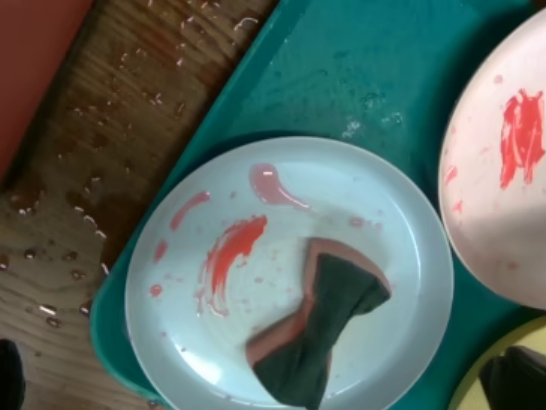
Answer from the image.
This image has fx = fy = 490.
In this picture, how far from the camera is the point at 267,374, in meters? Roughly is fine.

Approximately 0.27 meters

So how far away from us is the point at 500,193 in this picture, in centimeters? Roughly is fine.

Approximately 29 centimeters

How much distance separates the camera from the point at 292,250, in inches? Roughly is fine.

Approximately 11 inches

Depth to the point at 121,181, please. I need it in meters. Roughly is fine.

Approximately 0.27 meters

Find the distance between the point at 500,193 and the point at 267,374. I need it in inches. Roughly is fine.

Approximately 7 inches

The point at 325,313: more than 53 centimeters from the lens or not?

Nope

